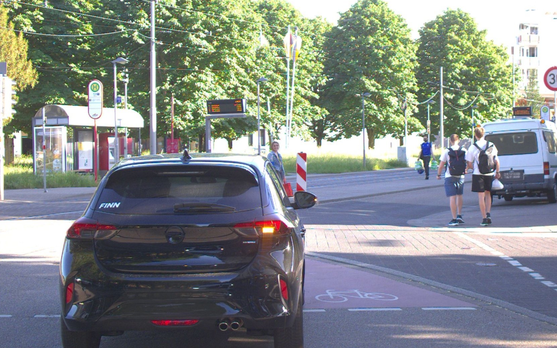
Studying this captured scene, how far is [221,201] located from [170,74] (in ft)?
179

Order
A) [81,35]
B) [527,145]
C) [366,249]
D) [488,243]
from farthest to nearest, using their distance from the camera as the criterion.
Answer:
1. [81,35]
2. [527,145]
3. [488,243]
4. [366,249]

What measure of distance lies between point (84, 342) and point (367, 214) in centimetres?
1849

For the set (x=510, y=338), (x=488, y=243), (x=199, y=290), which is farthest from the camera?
(x=488, y=243)

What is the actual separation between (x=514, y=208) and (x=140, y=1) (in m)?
34.7

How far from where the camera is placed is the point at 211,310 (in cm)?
732

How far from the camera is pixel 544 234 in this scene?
20118mm

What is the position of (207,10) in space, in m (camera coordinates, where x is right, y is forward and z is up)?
(-3.65, 58.59, 8.34)

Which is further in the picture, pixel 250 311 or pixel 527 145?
pixel 527 145

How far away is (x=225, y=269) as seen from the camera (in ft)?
24.2

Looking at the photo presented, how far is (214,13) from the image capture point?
2268 inches

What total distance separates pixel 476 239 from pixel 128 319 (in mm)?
11617

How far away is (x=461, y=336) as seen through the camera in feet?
30.0

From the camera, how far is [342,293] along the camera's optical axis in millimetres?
11674

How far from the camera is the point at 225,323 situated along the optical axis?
24.2ft

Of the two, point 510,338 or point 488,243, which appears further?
point 488,243

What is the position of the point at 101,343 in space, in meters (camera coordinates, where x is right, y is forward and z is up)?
(-1.22, 7.91, -1.16)

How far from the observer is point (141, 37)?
57.6 m

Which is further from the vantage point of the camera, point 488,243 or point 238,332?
point 488,243

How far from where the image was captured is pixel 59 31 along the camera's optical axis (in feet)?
193

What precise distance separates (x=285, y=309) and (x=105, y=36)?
53.5 metres

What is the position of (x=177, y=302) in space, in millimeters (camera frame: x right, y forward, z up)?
(-644, 7330, -814)

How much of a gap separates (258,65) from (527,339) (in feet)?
193
